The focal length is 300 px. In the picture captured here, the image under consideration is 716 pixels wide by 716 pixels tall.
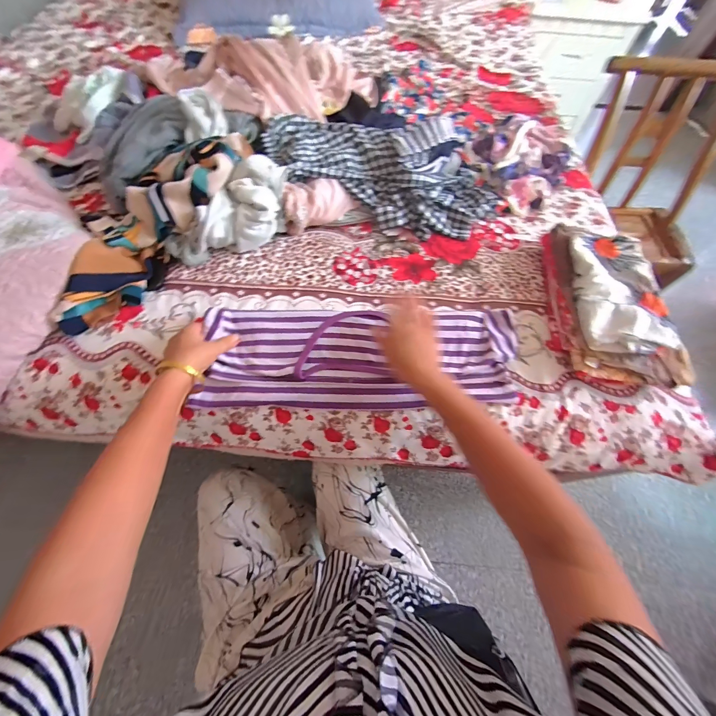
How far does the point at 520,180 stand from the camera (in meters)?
0.65

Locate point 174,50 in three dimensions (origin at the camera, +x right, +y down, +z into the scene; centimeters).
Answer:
(-57.4, -95.8, 94.5)

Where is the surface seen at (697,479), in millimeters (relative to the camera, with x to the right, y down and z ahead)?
(517, 184, 462)

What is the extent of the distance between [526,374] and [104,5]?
174.1cm

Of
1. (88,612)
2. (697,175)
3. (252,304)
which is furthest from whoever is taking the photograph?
(697,175)

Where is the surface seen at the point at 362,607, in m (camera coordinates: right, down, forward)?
(0.005, 0.276, 0.335)

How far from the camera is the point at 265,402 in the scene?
1.447 feet

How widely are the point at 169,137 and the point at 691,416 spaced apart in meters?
1.03

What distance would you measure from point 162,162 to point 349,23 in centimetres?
96.4

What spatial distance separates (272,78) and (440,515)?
1.11m

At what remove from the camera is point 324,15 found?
0.99m

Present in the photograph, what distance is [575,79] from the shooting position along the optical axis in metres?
1.31

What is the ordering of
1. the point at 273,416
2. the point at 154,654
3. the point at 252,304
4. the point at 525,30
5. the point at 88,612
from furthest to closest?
the point at 525,30 > the point at 154,654 > the point at 252,304 > the point at 273,416 > the point at 88,612

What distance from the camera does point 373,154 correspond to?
0.62 meters

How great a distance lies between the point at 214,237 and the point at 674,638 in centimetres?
134.1

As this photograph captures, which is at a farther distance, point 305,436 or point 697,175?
point 697,175

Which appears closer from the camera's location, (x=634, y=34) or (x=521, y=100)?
(x=521, y=100)

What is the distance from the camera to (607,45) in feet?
4.01

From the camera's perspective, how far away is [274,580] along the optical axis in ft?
1.50

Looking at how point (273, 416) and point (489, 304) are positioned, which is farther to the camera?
point (489, 304)

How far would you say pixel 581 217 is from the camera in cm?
65.8

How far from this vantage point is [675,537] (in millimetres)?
812

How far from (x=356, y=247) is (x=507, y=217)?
0.35 meters
